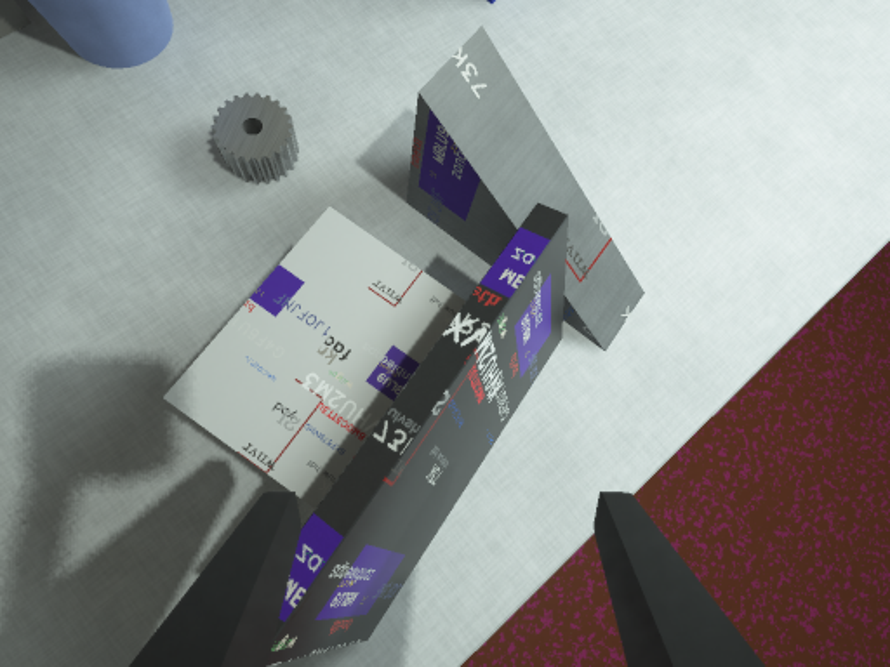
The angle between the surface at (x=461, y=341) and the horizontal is 20°.
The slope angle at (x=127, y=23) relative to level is 83°.
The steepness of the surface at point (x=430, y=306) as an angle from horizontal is 0°.
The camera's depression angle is 74°.
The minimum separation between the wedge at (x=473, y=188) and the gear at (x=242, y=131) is 65 mm.
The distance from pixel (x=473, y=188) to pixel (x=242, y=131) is 126 mm.
